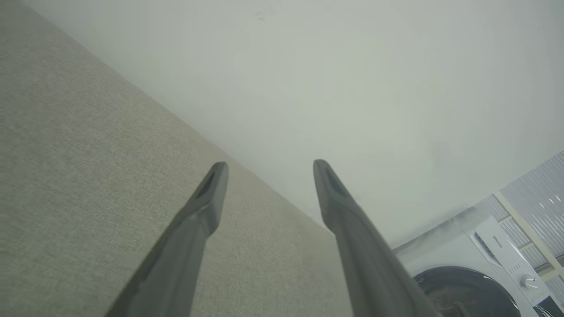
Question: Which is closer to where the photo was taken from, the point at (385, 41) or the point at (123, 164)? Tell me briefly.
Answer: The point at (123, 164) is closest.

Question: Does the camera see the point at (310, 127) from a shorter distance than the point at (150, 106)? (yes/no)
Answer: No.

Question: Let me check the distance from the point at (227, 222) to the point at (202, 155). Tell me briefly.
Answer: Close to 0.140 meters.

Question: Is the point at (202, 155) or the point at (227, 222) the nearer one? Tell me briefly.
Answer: That's the point at (227, 222).

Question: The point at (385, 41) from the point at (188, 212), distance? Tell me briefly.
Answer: About 0.694 meters, straight-line.

